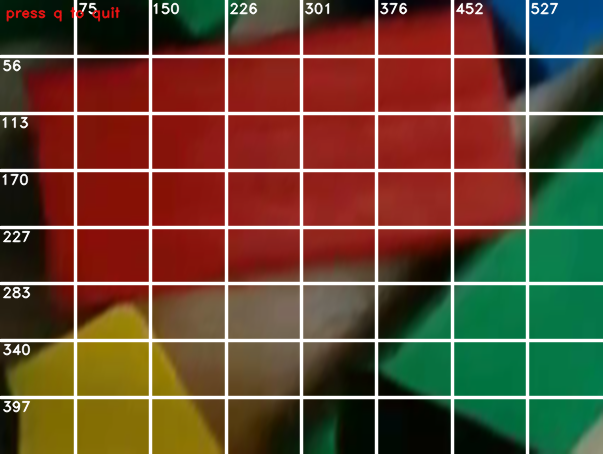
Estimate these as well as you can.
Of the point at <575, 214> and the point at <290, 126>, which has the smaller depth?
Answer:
the point at <290, 126>
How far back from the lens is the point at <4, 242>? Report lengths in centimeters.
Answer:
approximately 12.5 cm
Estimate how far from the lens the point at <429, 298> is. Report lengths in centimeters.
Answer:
approximately 13.4 cm
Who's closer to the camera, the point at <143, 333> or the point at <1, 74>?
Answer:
the point at <143, 333>
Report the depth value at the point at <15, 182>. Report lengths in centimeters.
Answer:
approximately 12.6 cm
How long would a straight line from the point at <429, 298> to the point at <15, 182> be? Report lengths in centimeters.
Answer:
approximately 6.0 cm
